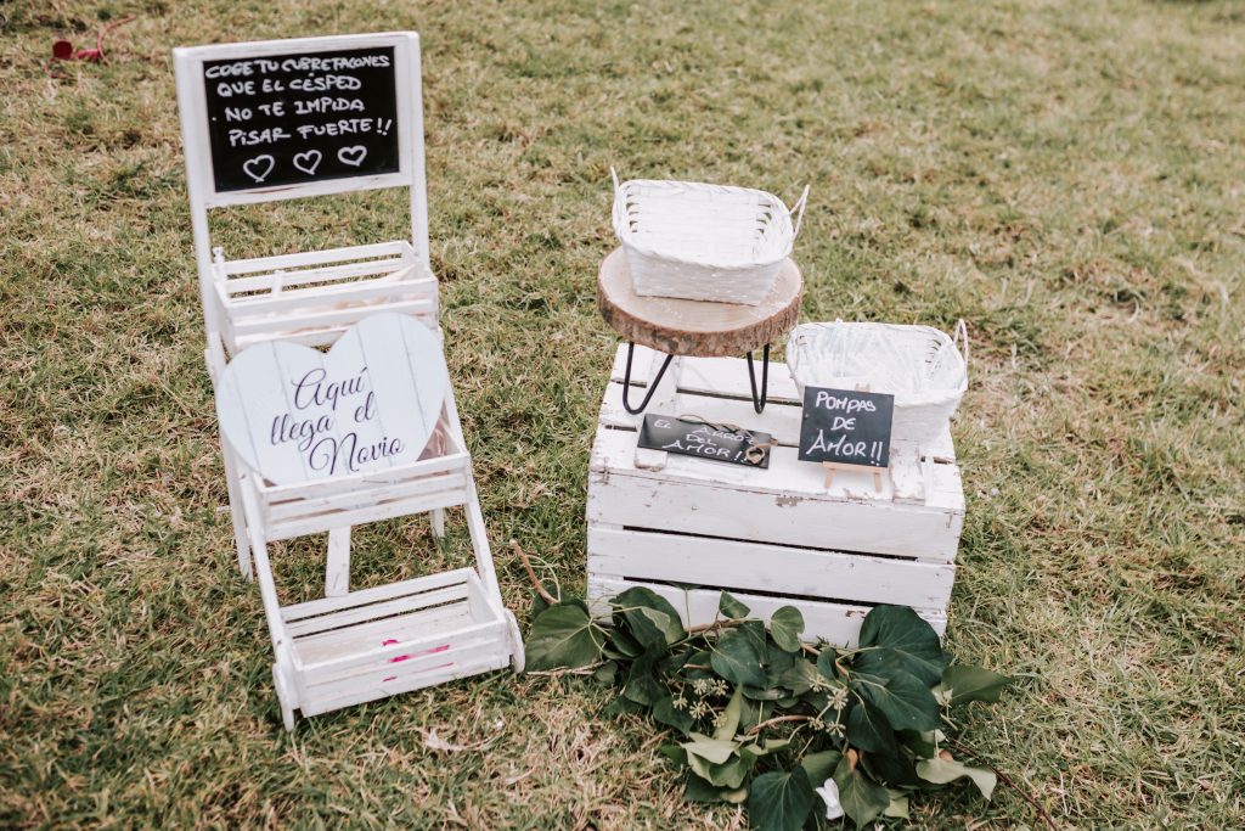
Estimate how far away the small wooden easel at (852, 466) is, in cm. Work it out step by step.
Edges: (892, 397), (825, 487)
Physical size: about 26.2 cm
Apparent size = sqrt((892 - 825)^2 + (487 - 397)^2) = 112 px
Focal length: about 1050 px
Distance from the camera = focal length * physical size / apparent size = 1050 * 26.2 / 112 = 245.6 cm
